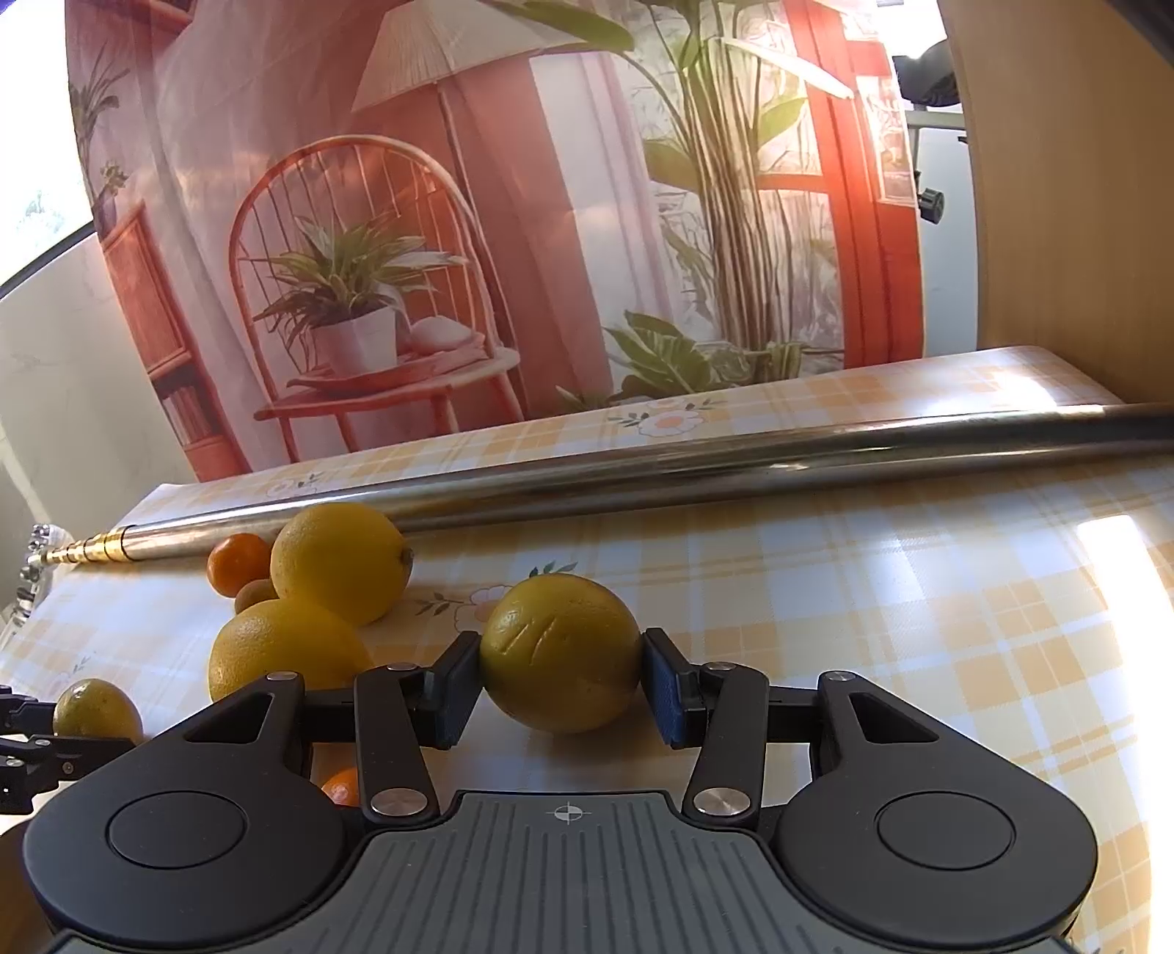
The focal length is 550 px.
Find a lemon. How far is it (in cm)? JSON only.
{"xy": [560, 643], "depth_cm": 12.5}
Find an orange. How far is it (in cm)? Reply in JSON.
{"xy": [238, 561], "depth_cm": 25.8}
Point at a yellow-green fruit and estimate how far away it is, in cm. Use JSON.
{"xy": [303, 637], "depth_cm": 15.9}
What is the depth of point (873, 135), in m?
0.401
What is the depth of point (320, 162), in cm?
54.2
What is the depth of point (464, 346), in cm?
67.2
